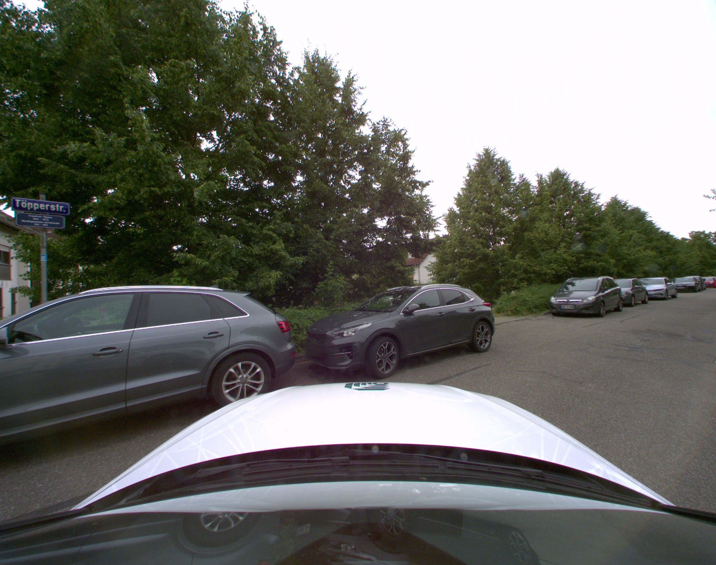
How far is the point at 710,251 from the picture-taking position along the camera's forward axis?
60.0m

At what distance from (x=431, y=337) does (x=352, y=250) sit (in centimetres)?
514

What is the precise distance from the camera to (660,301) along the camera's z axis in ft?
51.2

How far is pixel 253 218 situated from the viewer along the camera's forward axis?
28.4 feet

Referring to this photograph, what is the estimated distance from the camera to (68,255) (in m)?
8.64

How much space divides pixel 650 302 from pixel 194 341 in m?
22.2

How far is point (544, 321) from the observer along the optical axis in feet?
32.6

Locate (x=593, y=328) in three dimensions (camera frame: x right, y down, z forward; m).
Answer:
(6.81, 1.41, 7.92)

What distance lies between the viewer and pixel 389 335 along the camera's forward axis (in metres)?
4.59

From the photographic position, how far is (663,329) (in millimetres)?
7741

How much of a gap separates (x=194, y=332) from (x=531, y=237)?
53.7 ft

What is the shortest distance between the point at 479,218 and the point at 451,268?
11.1ft

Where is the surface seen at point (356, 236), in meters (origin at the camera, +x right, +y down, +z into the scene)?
(-0.23, -1.65, 9.96)

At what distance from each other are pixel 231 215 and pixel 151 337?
593cm

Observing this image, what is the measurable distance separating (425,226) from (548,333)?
589 centimetres

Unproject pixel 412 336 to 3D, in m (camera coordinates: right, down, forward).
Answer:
(0.87, 0.96, 4.74)

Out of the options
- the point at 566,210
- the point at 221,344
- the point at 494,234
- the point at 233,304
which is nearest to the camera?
the point at 221,344

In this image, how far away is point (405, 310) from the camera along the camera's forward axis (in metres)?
4.83

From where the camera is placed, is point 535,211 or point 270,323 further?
point 535,211

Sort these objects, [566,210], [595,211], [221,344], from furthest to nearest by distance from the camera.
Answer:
[566,210] → [595,211] → [221,344]

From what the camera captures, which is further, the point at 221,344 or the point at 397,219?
the point at 397,219

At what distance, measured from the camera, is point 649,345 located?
6006mm
